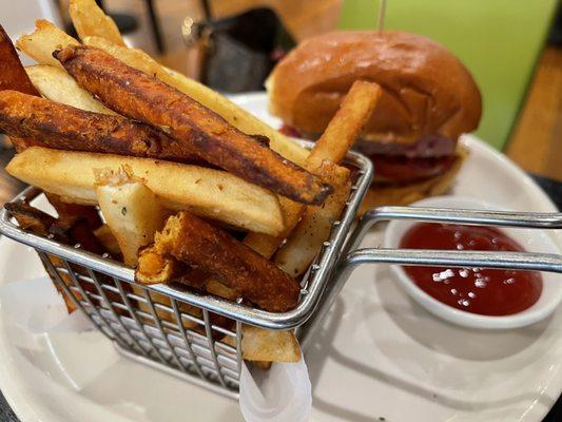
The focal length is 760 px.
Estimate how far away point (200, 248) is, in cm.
22.1
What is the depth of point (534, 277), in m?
0.310
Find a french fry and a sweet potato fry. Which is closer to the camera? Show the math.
French fry: at (171, 77), depth ≈ 25.7 cm
Sweet potato fry: at (190, 122), depth ≈ 22.3 cm
Compare the depths: 22.3 < 25.7
Closer to the camera: sweet potato fry
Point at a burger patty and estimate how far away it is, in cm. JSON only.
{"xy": [402, 156], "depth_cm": 39.6}
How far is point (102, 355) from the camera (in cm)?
29.7
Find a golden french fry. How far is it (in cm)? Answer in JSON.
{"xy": [158, 180], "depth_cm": 23.3}
